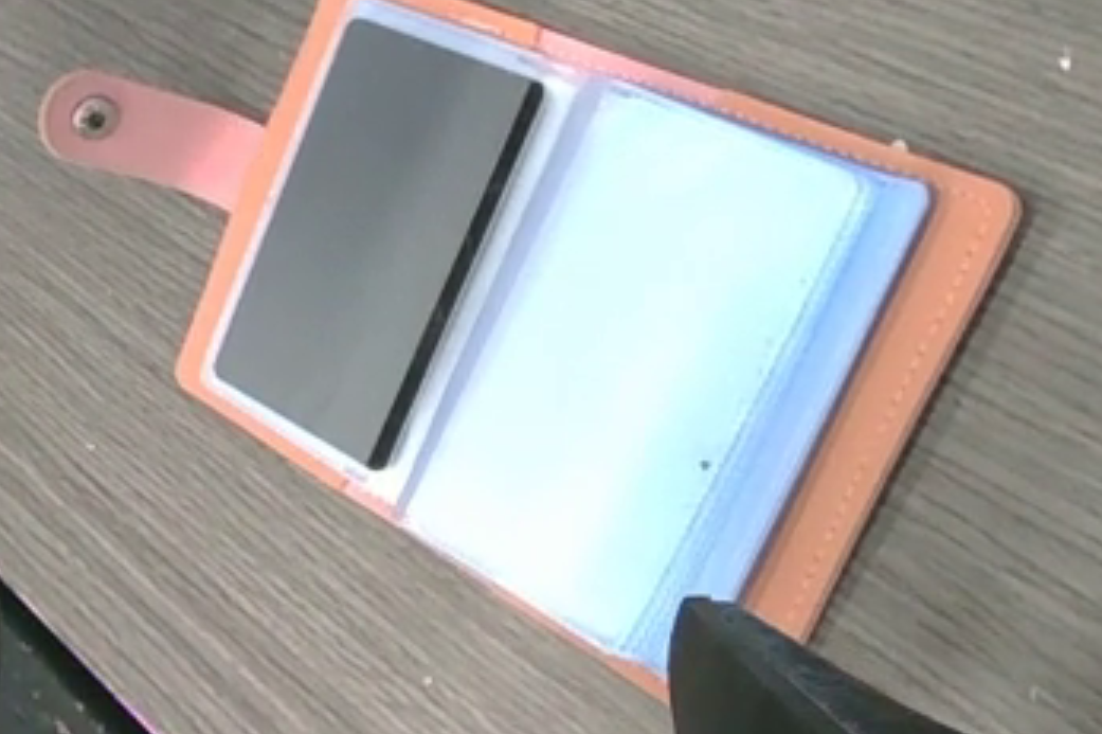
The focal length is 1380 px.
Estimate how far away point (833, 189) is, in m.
0.23
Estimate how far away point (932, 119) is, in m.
0.23
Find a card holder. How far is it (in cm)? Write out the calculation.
Pixel: (589, 303)
Edge pixels: (360, 499), (593, 47)
Span in pixels = √((593 - 360)² + (499 - 47)²) = 509 px
True span ≈ 10.3 cm
Distance from the camera = focal length · true span / span in pixels = 1380 · 10.3 / 509 = 27.9 cm
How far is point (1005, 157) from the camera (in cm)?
22.5
